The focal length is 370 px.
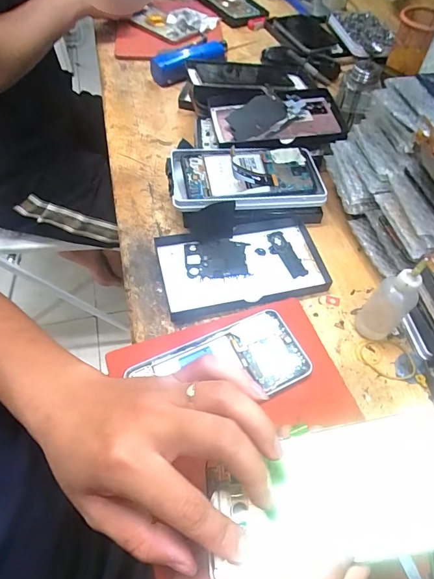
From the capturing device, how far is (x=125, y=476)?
0.608ft

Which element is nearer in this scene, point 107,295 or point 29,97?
point 29,97

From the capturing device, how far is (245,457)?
188mm

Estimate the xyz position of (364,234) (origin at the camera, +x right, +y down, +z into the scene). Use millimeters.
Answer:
(170, -62, 419)

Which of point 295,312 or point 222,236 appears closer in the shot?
point 295,312

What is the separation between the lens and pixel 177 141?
21.00 inches

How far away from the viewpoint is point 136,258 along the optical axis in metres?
0.419

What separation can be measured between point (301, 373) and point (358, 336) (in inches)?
3.19

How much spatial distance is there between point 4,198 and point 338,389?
679mm

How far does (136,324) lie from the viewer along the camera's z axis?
0.372m

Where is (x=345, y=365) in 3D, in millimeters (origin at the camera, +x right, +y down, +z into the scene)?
(127, 75, 353)

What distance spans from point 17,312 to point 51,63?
566mm

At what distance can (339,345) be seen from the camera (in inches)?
14.39

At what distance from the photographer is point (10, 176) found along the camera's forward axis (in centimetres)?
70.1

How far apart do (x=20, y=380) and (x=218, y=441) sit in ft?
0.514

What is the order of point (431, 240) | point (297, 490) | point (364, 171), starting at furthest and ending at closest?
point (364, 171) → point (431, 240) → point (297, 490)

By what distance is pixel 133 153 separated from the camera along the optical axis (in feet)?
1.694

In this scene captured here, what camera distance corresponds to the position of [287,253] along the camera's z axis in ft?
1.389

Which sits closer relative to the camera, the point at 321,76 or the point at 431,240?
the point at 431,240

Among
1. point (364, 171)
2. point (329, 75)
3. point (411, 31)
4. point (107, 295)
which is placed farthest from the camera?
point (107, 295)

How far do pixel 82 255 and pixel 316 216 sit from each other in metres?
0.805

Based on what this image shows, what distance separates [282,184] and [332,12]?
0.465 metres

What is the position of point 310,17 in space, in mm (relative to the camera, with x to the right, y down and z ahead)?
(182, -519, 722)
